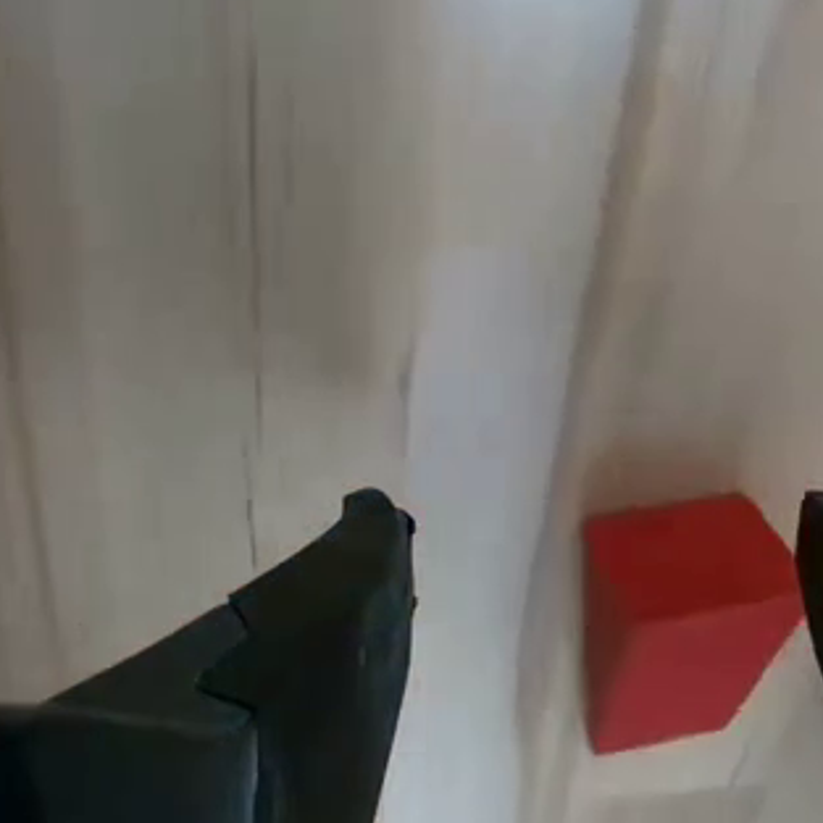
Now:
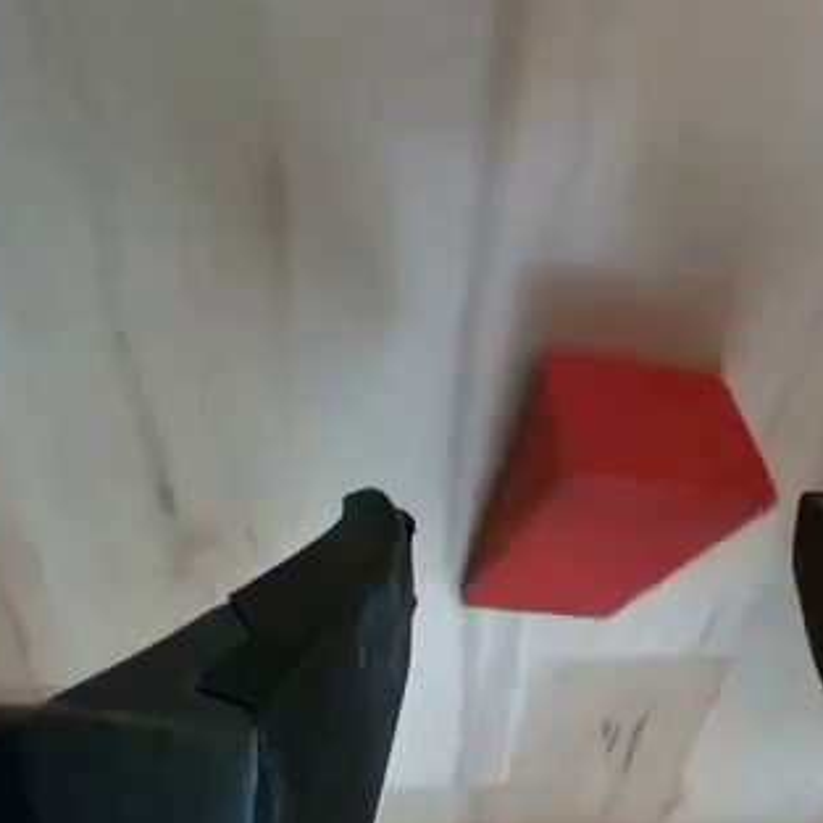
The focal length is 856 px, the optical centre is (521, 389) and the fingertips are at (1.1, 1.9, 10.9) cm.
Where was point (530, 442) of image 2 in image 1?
[605, 594]
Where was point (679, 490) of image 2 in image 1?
[726, 613]
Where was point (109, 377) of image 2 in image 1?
[238, 546]
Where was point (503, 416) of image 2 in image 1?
[577, 569]
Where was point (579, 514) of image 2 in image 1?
[649, 659]
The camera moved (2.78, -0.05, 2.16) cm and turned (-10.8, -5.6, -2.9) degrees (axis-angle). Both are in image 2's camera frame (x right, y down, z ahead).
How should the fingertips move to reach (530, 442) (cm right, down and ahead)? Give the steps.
In image 1: (605, 594)
Lens distortion: small
Corrected for the turn = (605, 594) rotated by (10.8, 5.6, 2.9) degrees = (681, 436)
Parallax in x = 681 - 530 = 151 px
Pixels from centre = 681 - 521 = 160 px
Depth = (focal length * move right - pixels from centre * move ahead) / parallax = (856 * 2.78 - 160 * 2.16) / 151 = (2379.68 - 345.6) / 151 = 2034.08 / 151 = 13.5 cm
Right of the camera = (x - centre x) * depth / focal length = (530 - 521) * 13.5 / 856 = 0.1 cm
Down from the camera = (y - centre y) * depth / focal length = (442 - 389) * 13.5 / 856 = 0.8 cm
Offset = (right, down, depth) - fingertips = (0.1, 0.8, 13.5) - (1.1, 1.9, 10.9) = (-1.0, -1.1, 2.6) cm
Is that point where the fingertips would close? no
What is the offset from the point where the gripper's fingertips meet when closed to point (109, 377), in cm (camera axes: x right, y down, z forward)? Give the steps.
In image 1: (238, 546)
Lens distortion: small
Corrected for the turn = (238, 546) rotated by (10.8, 5.6, 2.9) degrees = (329, 369)
Parallax in x = 329 - 109 = 220 px
Pixels from centre = 329 - 521 = -192 px
Depth = (focal length * move right - pixels from centre * move ahead) / parallax = (856 * 2.78 - (-192) * 2.16) / 220 = (2379.68 - (-414.72)) / 220 = 2794.4 / 220 = 12.7 cm
Right of the camera = (x - centre x) * depth / focal length = (109 - 521) * 12.7 / 856 = -6.1 cm
Down from the camera = (y - centre y) * depth / focal length = (377 - 389) * 12.7 / 856 = -0.2 cm
Offset = (right, down, depth) - fingertips = (-6.1, -0.2, 12.7) - (1.1, 1.9, 10.9) = (-7.2, -2.1, 1.8) cm
Is that point where the fingertips would close? no
